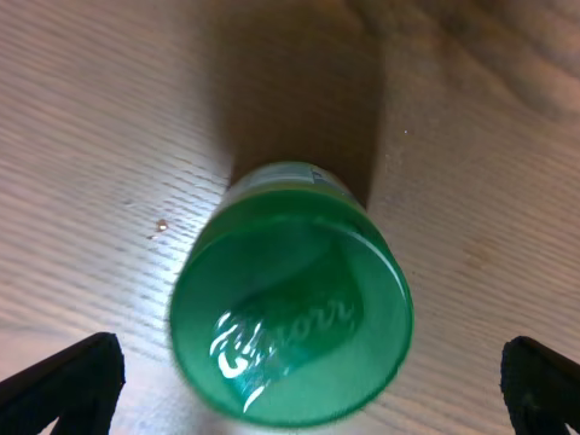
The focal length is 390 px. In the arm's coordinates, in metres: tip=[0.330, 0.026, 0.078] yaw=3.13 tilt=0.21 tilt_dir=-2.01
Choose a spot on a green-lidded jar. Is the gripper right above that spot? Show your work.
Green-lidded jar: at (290, 312)
Where the gripper would land: (303, 332)
Offset right in the picture ≈ -0.003 m
Offset up in the picture ≈ 0.006 m
Picture right, in the arm's axes = (cos(yaw), sin(yaw)) = (cos(3.13), sin(3.13)) = (-1.000, 0.012)
Picture up, in the arm's axes = (-sin(yaw), cos(yaw)) = (-0.012, -1.000)
Move = offset right · picture right + offset up · picture up = -0.003 · (-1.000, 0.012) + 0.006 · (-0.012, -1.000) = (0.003, -0.006) m
New position = tip + move = (0.330, 0.026) + (0.003, -0.006) = (0.333, 0.020) m
Length of the move = √(0.003² + (-0.006)²) = 0.007 m
Lined up (within 0.02 m)? 0.007 < 0.02, so yes
